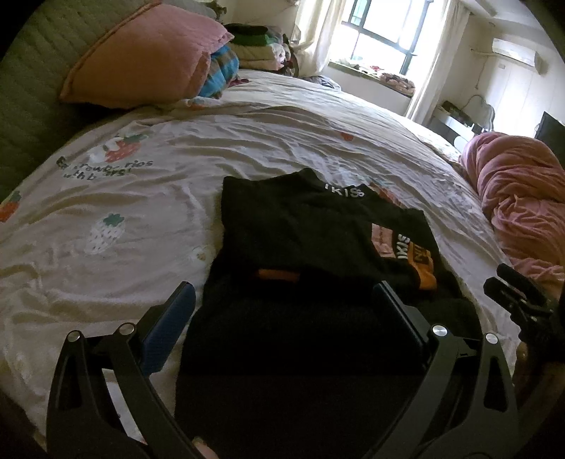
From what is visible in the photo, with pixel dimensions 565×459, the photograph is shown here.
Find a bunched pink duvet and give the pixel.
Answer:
(522, 197)

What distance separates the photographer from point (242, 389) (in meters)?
0.14

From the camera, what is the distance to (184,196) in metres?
0.30

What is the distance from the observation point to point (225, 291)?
0.20 meters

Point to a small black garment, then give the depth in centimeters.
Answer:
(311, 230), 28.8 centimeters

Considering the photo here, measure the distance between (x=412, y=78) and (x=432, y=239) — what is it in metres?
3.35

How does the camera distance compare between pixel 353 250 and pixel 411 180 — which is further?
pixel 411 180

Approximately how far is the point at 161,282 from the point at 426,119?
3.34m

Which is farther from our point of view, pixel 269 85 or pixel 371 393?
pixel 269 85

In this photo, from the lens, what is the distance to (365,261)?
0.882 feet

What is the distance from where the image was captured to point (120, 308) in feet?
0.53

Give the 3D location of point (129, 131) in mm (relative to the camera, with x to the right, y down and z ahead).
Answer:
(-362, -221, 388)

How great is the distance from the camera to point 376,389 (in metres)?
0.15

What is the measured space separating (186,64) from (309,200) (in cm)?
51.5

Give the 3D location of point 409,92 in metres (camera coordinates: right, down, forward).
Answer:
(1.728, -1.796, 2.172)

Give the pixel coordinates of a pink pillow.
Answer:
[148, 57]

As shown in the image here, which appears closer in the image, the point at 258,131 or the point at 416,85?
the point at 258,131

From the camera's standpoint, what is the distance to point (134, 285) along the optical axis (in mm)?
187

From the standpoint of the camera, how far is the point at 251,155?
422 millimetres

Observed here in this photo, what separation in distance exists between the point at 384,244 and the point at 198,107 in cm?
54.5

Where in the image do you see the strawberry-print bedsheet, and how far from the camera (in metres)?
(105, 197), 0.256 metres
